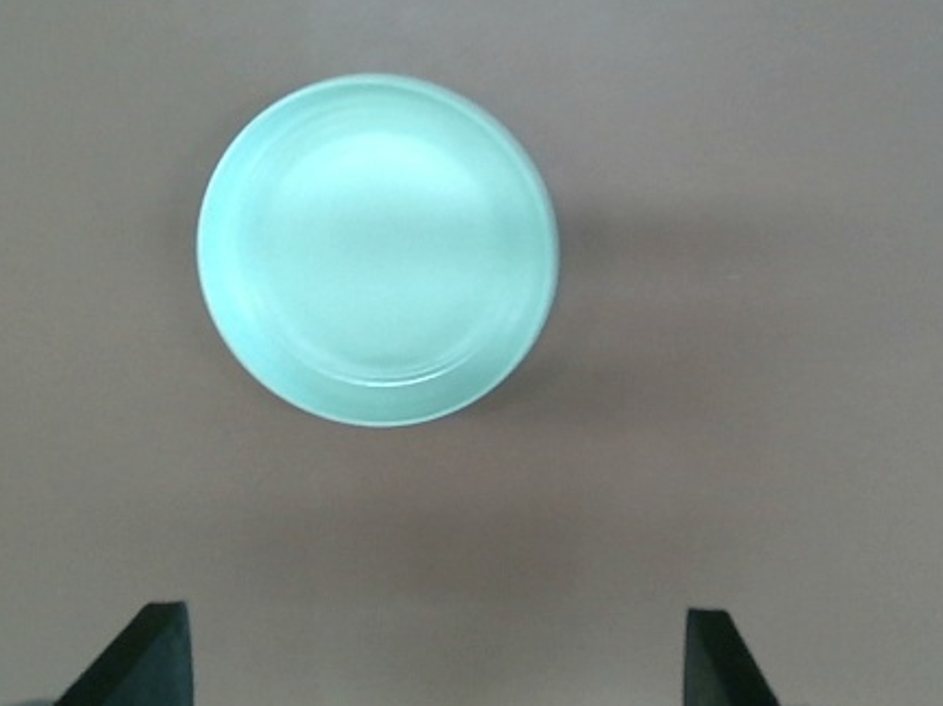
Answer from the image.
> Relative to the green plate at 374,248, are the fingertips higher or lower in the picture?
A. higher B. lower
B
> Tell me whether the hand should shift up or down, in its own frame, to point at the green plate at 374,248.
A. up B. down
A
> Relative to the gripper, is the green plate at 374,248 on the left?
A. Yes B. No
A
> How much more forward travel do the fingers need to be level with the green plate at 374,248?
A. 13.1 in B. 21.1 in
A
